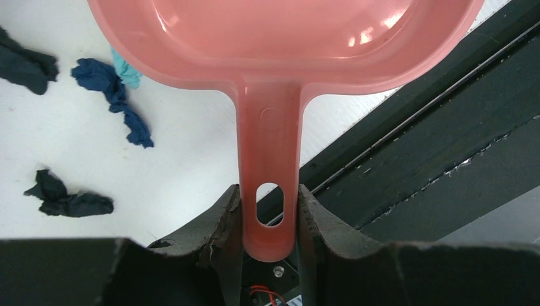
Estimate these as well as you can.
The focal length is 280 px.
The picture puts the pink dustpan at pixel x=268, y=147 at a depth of 11.1 centimetres.
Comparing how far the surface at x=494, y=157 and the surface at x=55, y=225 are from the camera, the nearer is the surface at x=494, y=157.
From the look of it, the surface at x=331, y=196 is 30.2 centimetres from the camera.
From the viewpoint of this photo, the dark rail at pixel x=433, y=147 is 26.9 centimetres away.
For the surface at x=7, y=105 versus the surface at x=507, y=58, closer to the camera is the surface at x=507, y=58.
